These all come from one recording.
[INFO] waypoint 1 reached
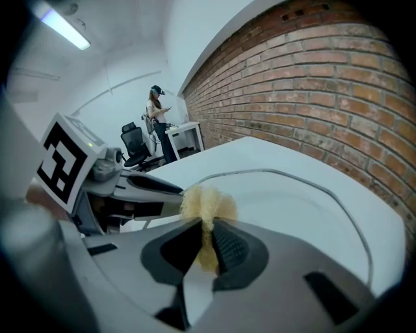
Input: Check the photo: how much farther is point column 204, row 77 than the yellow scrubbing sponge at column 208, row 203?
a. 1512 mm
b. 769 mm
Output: b. 769 mm
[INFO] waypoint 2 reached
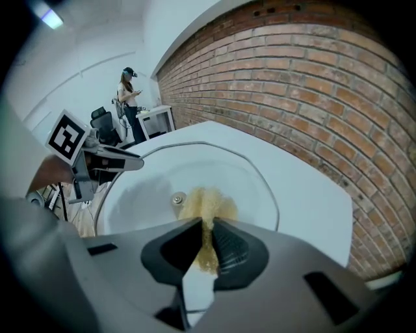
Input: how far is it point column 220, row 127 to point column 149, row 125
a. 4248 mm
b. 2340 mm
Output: b. 2340 mm
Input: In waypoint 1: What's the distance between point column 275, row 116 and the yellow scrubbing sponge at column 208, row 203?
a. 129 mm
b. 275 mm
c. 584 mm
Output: c. 584 mm
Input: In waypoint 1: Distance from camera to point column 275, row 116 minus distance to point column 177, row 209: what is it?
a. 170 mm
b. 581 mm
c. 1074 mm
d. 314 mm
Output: d. 314 mm
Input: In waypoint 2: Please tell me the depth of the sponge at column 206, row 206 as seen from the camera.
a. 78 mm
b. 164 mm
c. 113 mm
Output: c. 113 mm
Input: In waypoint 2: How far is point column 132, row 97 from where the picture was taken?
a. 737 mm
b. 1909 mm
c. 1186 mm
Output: c. 1186 mm
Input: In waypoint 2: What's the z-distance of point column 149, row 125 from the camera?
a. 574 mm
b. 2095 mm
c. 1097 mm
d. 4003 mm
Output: b. 2095 mm
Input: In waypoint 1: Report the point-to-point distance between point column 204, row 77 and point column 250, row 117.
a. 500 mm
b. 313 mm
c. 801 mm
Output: c. 801 mm
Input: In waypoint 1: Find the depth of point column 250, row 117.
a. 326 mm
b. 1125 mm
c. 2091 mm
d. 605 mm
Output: d. 605 mm
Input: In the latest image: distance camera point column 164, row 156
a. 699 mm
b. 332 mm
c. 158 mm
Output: b. 332 mm
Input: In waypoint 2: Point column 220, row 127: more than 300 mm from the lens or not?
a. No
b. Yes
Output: b. Yes
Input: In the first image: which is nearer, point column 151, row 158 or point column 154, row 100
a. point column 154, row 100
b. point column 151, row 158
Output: a. point column 154, row 100
